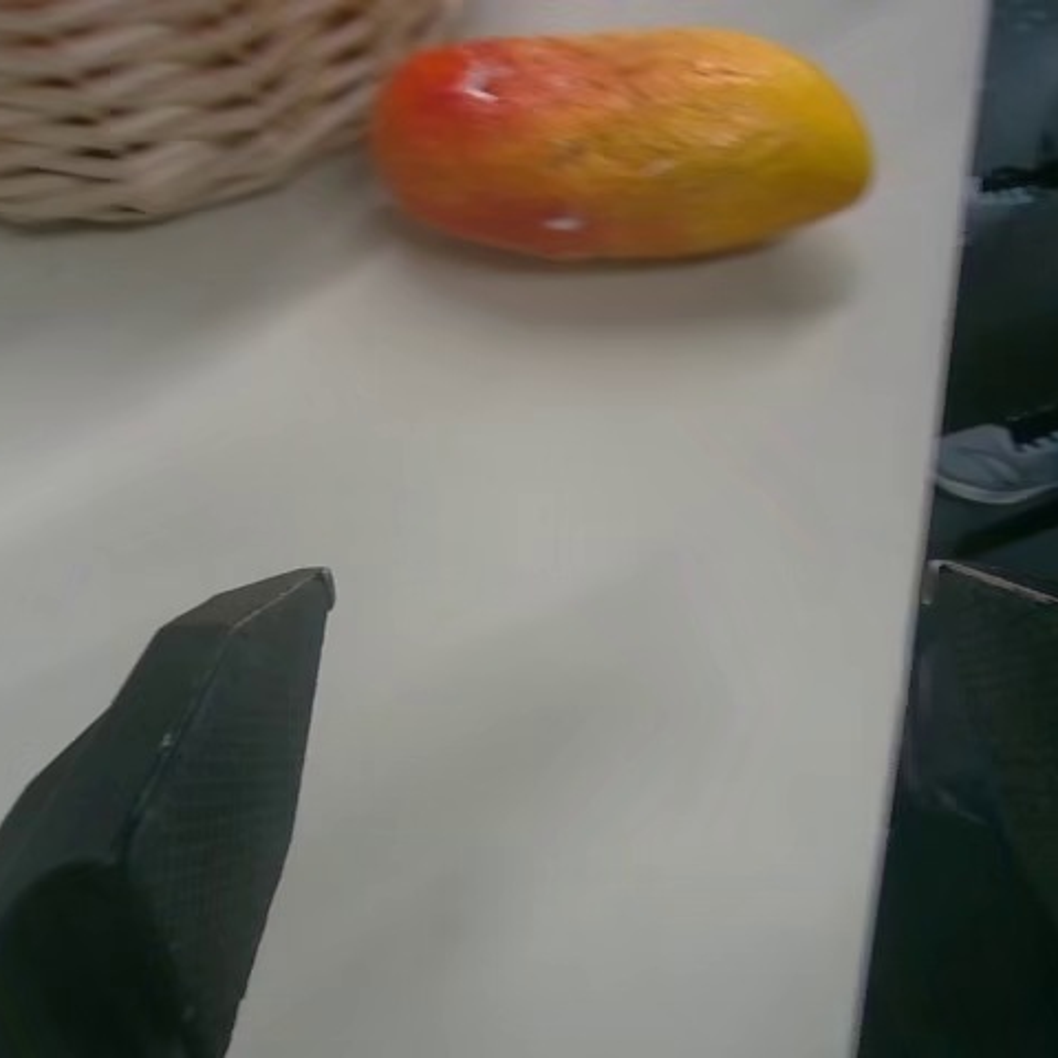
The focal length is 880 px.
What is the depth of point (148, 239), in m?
0.234
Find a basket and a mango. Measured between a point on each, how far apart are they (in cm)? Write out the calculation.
Basket: at (40, 111), depth: about 18.4 cm
Mango: at (653, 142), depth: about 18.2 cm
Gap across the image: about 13.1 cm
Depth gap = 18.4 - 18.2 = 0.2 cm
Straight-line distance = sqrt(gap across the image^2 + depth gap^2) = sqrt(13.1^2 + 0.2^2) = 13.1 cm
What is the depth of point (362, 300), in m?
0.224
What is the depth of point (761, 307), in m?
0.218
